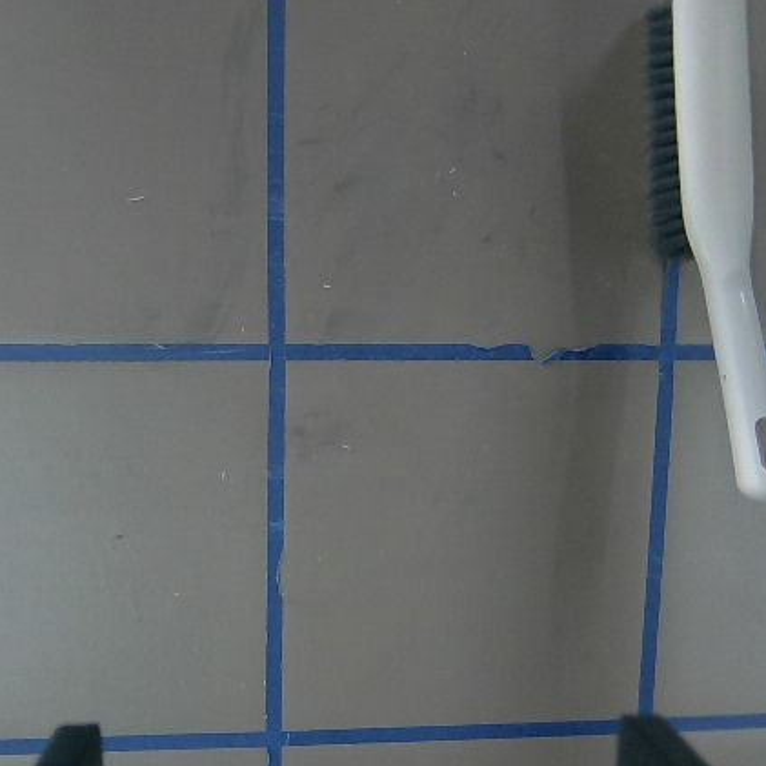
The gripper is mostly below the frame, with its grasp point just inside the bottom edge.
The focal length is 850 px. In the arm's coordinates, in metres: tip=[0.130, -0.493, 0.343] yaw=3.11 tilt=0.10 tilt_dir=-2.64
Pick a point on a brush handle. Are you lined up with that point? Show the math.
Brush handle: pixel (712, 59)
Spot straight below the gripper: (270, 501)
Gap right in the image ≈ 0.231 m
Gap up in the image ≈ 0.232 m
Image right, in the arm's axes = (cos(yaw), sin(yaw)) = (cos(3.11), sin(3.11)) = (-1.000, 0.032)
Image up, in the arm's axes = (-sin(yaw), cos(yaw)) = (-0.032, -1.000)
Move = gap right · image right + gap up · image up = 0.231 · (-1.000, 0.032) + 0.232 · (-0.032, -1.000) = (-0.238, -0.225) m
New position = tip + move = (0.130, -0.493) + (-0.238, -0.225) = (-0.108, -0.718) m
Length of the move = √((-0.238)² + (-0.225)²) = 0.328 m
Lined up (within 0.02 m)? 0.328 ≥ 0.02, so no
